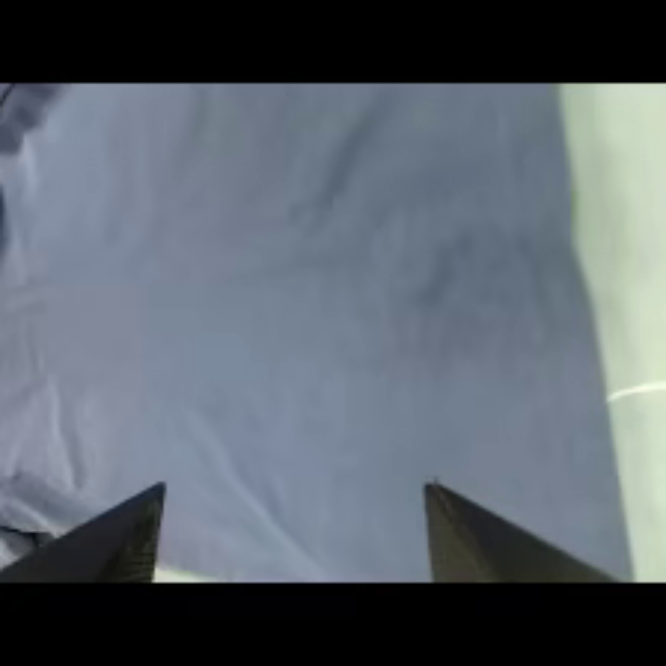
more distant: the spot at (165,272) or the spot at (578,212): spot at (165,272)
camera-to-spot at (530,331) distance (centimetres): 23
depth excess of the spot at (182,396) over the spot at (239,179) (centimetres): 6
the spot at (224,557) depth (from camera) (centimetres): 36
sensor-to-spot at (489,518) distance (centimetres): 17
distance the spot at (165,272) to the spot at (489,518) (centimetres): 23
